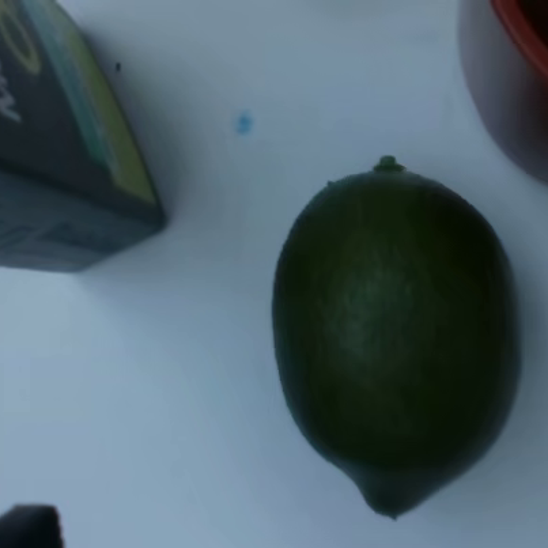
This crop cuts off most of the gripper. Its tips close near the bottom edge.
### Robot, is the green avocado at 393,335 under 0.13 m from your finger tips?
Yes.

